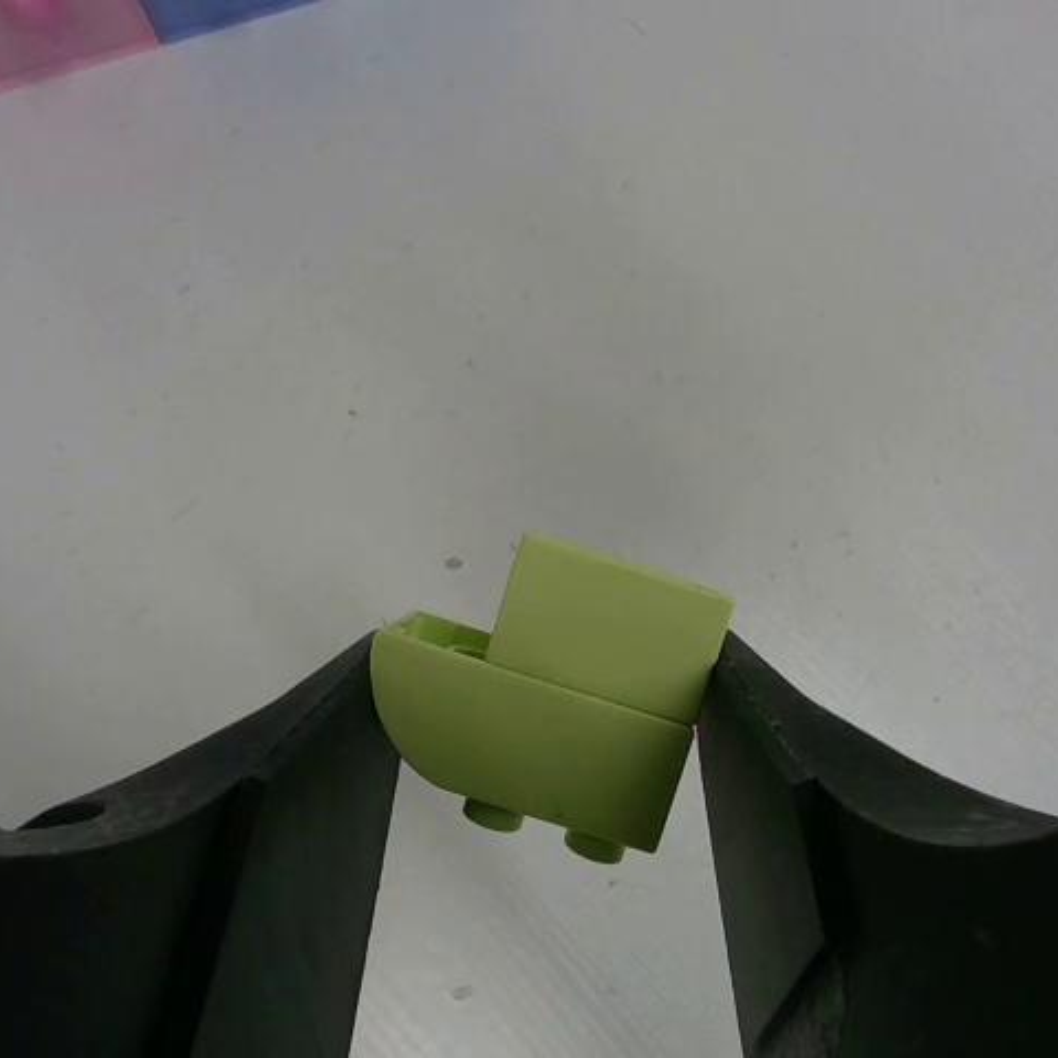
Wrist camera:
**Question:** Could you tell me the width of the yellow-green lego (millimeters)? Just the number.
**Answer:** 47

